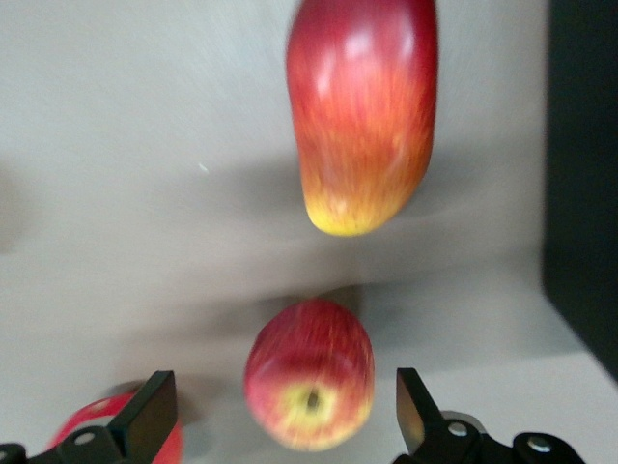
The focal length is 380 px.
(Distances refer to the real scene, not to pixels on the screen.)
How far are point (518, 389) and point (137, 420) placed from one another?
23.6 centimetres

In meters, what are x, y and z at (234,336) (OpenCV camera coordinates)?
(-0.051, 0.066, 0.244)

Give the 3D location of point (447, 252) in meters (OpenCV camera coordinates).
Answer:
(0.078, 0.010, 0.216)

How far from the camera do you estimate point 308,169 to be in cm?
16.6

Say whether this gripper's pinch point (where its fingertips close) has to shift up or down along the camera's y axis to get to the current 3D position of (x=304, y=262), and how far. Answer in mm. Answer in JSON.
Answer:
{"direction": "up", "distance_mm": 47}

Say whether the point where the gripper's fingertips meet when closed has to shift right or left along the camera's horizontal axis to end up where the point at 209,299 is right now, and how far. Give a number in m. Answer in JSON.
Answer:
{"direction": "left", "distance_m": 0.054}

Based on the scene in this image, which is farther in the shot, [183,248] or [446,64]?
[183,248]

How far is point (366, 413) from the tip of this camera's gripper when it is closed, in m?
0.05

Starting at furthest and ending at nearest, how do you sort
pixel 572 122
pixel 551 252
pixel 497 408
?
1. pixel 497 408
2. pixel 551 252
3. pixel 572 122

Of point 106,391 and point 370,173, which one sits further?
point 106,391

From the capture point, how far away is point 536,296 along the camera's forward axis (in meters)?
0.22

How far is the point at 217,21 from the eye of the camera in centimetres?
18.1

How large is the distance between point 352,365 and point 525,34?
0.18 meters

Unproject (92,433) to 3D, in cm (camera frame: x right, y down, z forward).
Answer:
(-6.2, 5.6, 10.5)

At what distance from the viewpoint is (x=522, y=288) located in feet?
0.73

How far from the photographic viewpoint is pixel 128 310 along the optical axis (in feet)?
0.79

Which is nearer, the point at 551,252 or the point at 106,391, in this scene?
the point at 551,252

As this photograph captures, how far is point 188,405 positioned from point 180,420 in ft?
0.06

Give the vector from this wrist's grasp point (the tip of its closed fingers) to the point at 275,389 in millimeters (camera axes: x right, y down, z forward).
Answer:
(-7, 10, 12)

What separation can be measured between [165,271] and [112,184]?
0.194ft

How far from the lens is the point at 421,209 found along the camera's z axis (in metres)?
0.21

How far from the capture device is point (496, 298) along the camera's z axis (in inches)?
8.84

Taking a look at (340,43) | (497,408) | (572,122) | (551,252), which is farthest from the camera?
(497,408)

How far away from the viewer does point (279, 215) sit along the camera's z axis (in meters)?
0.21

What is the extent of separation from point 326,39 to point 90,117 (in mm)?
141

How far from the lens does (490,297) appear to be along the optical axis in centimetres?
22.4
